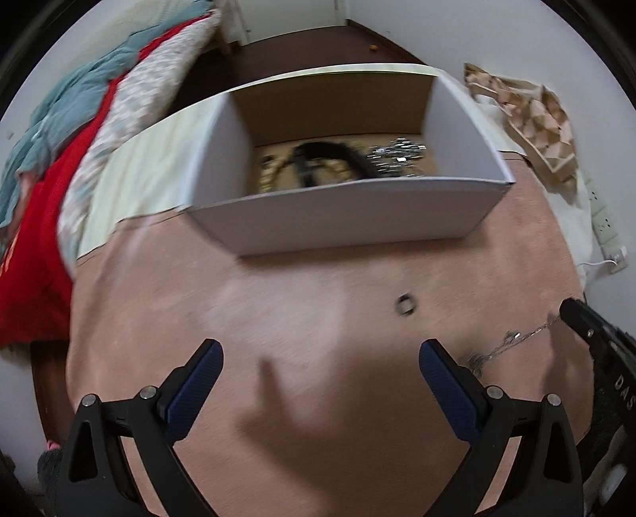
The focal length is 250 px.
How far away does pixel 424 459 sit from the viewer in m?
0.12

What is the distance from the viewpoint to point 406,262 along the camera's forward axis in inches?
6.42

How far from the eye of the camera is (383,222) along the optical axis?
140 millimetres

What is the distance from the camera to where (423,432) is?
0.12 m

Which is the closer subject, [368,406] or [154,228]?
[368,406]

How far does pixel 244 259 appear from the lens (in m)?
0.18

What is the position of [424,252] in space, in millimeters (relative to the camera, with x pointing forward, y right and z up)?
(164, 75, 13)

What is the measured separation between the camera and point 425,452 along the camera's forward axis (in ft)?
0.39

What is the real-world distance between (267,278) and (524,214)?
9.34 inches

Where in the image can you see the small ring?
(406,305)

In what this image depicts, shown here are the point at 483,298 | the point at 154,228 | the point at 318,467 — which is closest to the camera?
the point at 318,467

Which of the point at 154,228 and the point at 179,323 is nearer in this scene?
the point at 179,323

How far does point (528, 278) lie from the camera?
14.7 centimetres

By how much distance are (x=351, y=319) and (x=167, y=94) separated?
2.118 ft

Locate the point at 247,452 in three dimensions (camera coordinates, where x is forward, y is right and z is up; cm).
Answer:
(13.1, -5.1, -12.8)

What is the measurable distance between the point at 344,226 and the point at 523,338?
0.16m

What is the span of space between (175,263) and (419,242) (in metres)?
0.20

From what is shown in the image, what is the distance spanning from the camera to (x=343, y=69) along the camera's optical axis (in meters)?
0.26
